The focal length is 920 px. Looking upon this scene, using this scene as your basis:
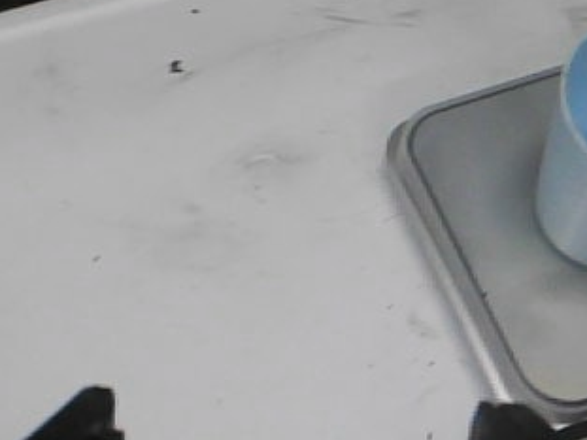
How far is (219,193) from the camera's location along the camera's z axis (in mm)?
425

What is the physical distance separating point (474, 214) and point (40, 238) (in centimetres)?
19.0

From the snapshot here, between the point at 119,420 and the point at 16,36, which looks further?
the point at 16,36

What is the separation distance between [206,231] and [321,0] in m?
0.142

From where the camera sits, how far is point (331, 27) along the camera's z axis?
469mm

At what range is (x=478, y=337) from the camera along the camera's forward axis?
373 mm

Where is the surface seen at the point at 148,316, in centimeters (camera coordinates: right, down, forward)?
(-6.2, 4.1, 39.7)

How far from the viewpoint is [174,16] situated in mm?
471

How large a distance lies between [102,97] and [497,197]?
19.4cm

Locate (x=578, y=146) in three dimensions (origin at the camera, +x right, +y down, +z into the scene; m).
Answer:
(0.092, -0.024, 0.297)

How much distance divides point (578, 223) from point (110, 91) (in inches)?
9.11

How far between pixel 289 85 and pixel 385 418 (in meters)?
0.170

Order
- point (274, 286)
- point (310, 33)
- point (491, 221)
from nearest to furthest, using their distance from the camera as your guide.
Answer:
point (491, 221) < point (274, 286) < point (310, 33)

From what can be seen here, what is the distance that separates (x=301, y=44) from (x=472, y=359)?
0.180 meters

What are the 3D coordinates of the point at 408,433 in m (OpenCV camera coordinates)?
(0.047, 0.087, 0.375)

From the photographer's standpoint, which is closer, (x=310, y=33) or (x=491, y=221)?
(x=491, y=221)

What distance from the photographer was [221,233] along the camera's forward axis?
41.6cm

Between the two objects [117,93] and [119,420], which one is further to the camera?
[117,93]

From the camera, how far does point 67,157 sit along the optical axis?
43.3cm

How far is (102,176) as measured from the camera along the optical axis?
42.8 cm

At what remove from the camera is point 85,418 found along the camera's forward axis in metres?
0.109

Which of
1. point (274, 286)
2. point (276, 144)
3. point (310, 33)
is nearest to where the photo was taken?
point (274, 286)

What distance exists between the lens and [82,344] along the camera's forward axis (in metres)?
0.392
